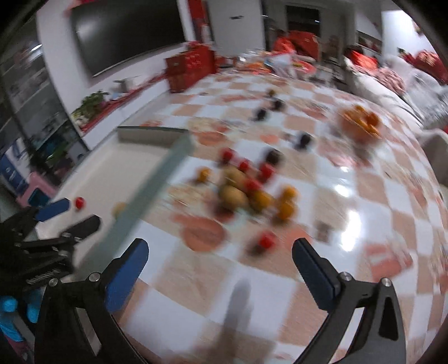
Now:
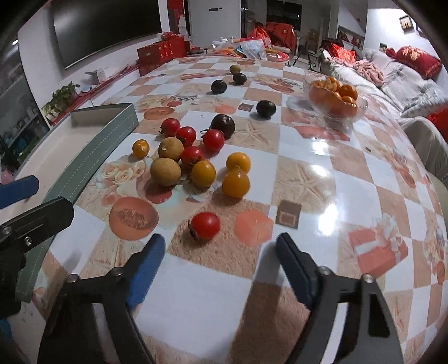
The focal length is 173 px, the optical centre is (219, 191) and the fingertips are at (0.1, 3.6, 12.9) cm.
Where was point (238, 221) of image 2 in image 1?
[288, 238]
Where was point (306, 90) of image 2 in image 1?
[336, 116]
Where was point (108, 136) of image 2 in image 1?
[171, 162]
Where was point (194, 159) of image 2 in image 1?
[255, 189]
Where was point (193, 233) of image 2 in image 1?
[258, 247]
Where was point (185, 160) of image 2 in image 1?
[247, 189]
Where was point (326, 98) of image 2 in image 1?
[353, 129]
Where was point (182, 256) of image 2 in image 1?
[249, 265]
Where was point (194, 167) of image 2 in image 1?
[254, 195]
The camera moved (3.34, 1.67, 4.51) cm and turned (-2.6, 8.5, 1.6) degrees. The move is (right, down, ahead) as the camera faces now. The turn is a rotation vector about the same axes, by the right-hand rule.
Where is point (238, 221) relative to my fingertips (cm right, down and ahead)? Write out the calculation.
Match in image 1: (288, 238)
Lens distortion: too large to triangulate
Depth ≈ 13.0 cm
Right of the camera = (x - centre x) * depth / focal length = (238 - 219) * 13.0 / 173 = 1.4 cm
Down from the camera = (y - centre y) * depth / focal length = (221 - 191) * 13.0 / 173 = 2.3 cm
Offset = (right, down, depth) - fingertips = (1.4, 2.3, 13.0) - (0.1, 3.6, 12.9) = (1.3, -1.3, 0.1) cm
Between the fingers? maybe
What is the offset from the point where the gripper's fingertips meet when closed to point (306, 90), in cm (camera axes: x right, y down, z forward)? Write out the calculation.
Match in image 1: (336, 116)
Lens distortion: too large to triangulate
Depth ≈ 22.3 cm
Right of the camera ≈ 14.3 cm
Down from the camera ≈ -16.7 cm
Offset = (right, down, depth) - fingertips = (14.3, -16.7, 22.3) - (0.1, 3.6, 12.9) = (14.2, -20.3, 9.4) cm
Between the fingers? no
